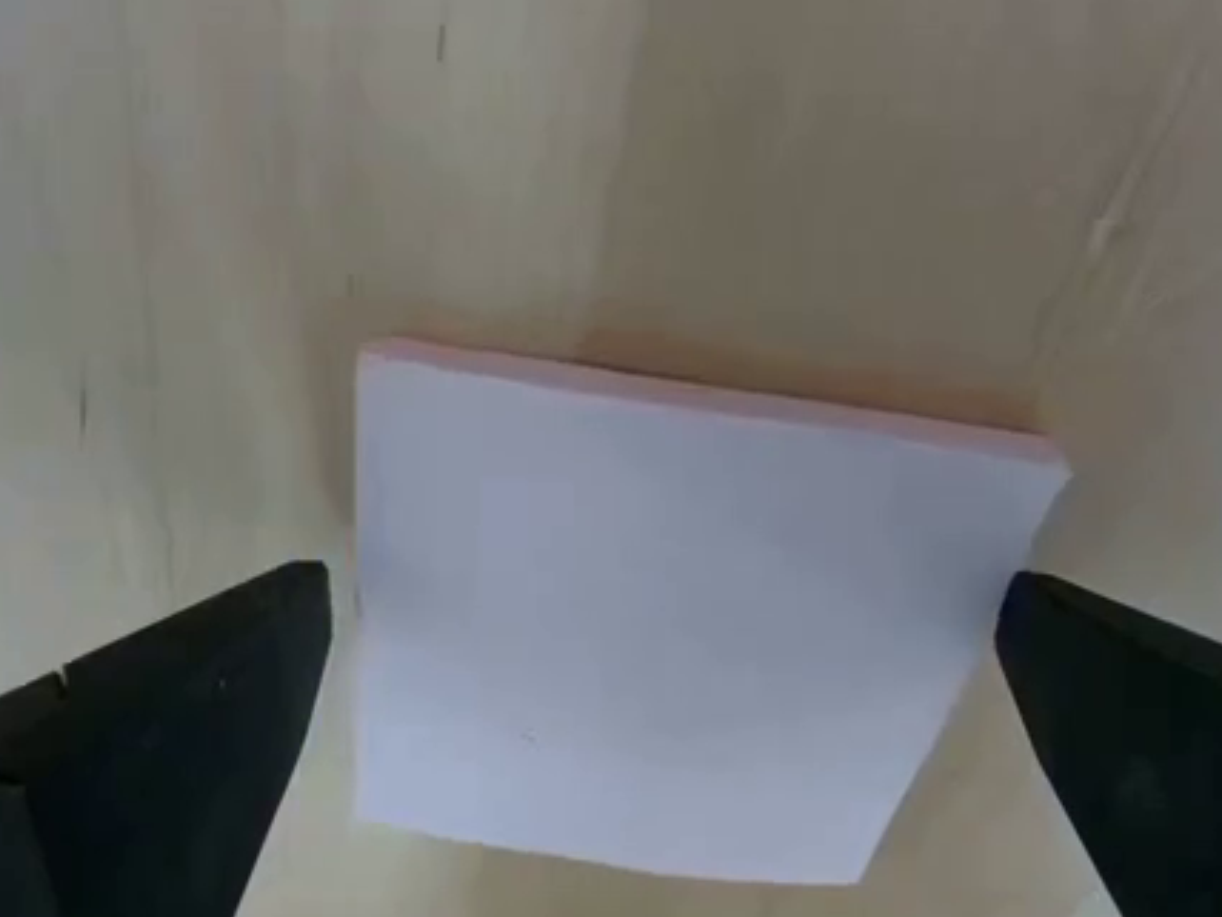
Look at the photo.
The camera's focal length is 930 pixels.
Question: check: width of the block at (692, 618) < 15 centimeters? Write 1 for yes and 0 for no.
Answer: 1

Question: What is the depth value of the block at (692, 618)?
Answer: 115 millimeters, roughly.

